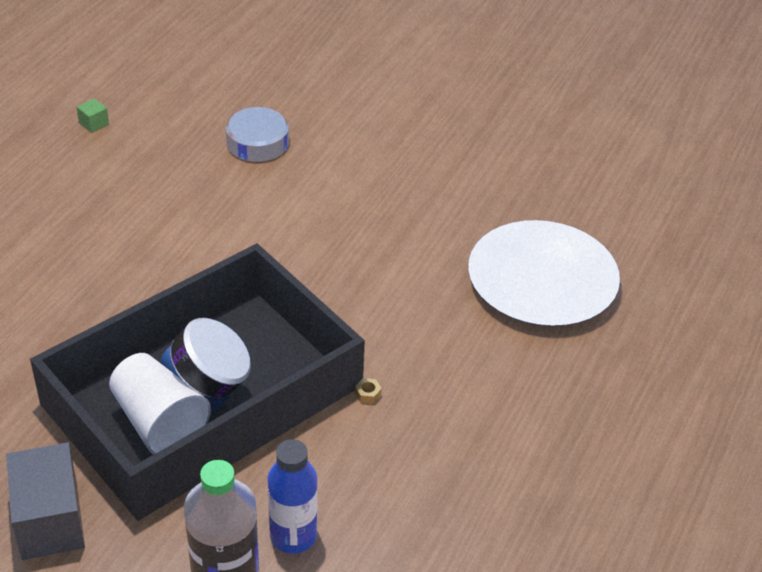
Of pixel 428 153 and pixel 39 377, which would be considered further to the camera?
pixel 428 153

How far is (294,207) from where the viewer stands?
5.566ft

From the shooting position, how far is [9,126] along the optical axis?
179.6cm

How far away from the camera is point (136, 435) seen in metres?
1.413

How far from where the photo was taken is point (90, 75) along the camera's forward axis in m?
1.888

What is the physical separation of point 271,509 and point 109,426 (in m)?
0.245

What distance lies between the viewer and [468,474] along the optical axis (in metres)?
1.396

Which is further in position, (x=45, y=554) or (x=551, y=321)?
(x=551, y=321)

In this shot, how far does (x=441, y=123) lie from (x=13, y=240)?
60.9cm

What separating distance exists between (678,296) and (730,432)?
0.705 ft

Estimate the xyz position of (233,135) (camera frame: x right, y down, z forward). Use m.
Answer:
(-0.198, -0.201, 1.745)

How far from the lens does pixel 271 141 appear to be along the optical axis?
1.740 m

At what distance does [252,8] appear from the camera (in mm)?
2030

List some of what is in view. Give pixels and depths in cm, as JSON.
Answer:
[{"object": "cube", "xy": [92, 115], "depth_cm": 177.5}]

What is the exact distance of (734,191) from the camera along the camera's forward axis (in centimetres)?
175.4

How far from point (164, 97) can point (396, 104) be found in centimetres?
33.2

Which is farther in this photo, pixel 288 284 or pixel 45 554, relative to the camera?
pixel 288 284

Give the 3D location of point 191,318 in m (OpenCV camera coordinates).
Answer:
(-0.221, 0.038, 1.519)
